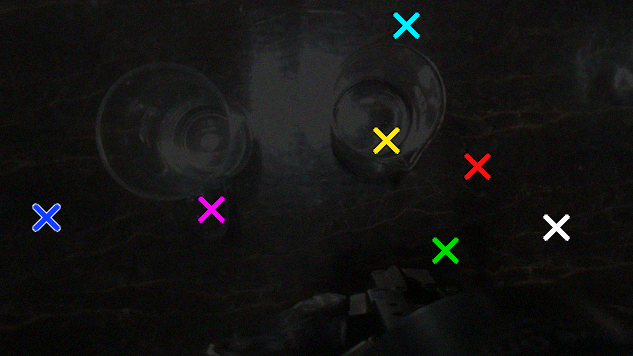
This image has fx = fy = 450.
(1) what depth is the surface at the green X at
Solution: Approximately 42.8 cm.
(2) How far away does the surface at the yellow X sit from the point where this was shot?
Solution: Estimated at 42.5 cm.
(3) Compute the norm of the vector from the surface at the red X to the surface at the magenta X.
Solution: Close to 25.6 cm.
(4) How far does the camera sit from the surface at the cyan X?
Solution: 42.0 cm.
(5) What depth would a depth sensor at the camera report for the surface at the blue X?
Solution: Looks like 43.1 cm.
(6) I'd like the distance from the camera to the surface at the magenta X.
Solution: Around 42.9 cm.
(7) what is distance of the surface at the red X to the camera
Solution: 42.5 cm from the camera.
